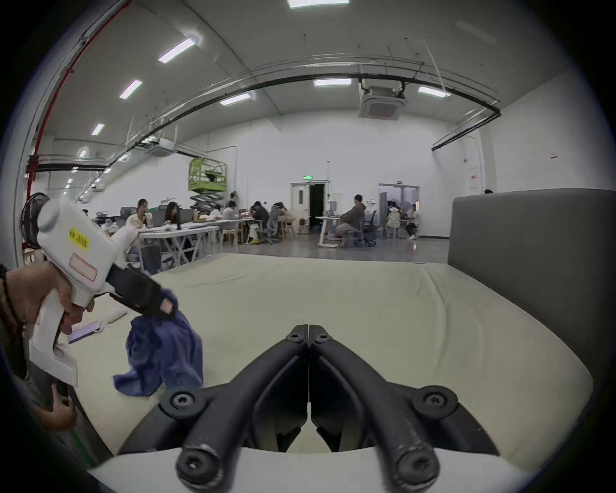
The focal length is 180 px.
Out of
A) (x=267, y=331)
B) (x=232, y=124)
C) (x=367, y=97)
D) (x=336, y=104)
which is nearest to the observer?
(x=267, y=331)

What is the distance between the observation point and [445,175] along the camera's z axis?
5738 mm

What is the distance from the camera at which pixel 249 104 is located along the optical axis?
217.48 inches

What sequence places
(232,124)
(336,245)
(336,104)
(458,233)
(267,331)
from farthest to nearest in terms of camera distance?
1. (232,124)
2. (336,104)
3. (336,245)
4. (458,233)
5. (267,331)

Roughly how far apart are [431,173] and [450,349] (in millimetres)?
7889

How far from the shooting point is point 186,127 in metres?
6.224

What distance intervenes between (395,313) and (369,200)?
22.023 feet

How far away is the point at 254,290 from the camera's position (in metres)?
0.792

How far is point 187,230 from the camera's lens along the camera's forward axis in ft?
3.947

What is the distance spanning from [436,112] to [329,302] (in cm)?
866.1

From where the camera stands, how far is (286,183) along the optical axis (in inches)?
279.34

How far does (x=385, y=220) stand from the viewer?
644.5cm

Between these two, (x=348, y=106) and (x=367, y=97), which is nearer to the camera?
(x=367, y=97)

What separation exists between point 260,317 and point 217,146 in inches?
372.47

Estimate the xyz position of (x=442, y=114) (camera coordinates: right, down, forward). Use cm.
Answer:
(549.8, -538.7, 473.6)

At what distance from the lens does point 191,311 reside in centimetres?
56.6

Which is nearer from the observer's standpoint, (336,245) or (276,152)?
(336,245)

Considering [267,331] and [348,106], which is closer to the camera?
[267,331]

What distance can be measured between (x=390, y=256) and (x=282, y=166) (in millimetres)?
5611

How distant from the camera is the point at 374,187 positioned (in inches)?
255.88

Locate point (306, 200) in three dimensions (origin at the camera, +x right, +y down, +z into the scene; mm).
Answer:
(-68, -1837, 7100)

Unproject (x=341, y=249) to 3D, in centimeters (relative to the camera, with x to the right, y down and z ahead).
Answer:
(83.1, 6.2, 441.9)

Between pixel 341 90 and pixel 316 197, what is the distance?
4.296 metres
